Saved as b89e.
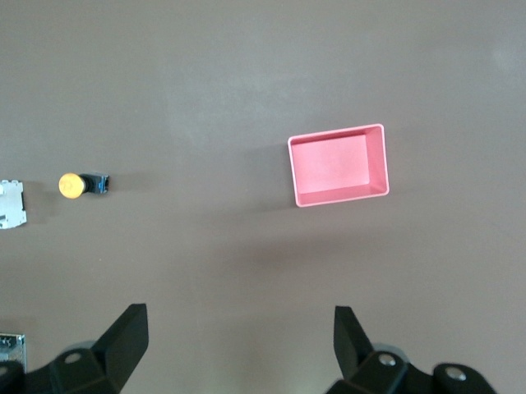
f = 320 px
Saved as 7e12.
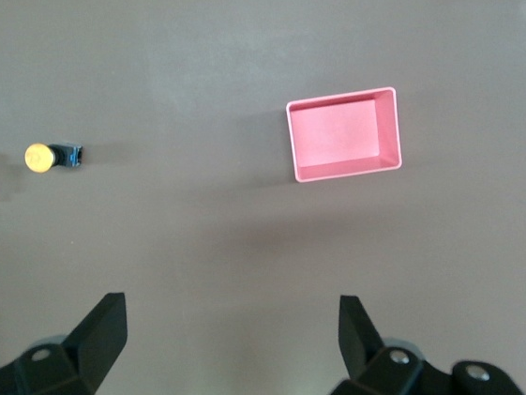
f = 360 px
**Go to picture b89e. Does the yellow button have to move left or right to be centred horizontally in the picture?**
right

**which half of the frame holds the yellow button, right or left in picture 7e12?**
left

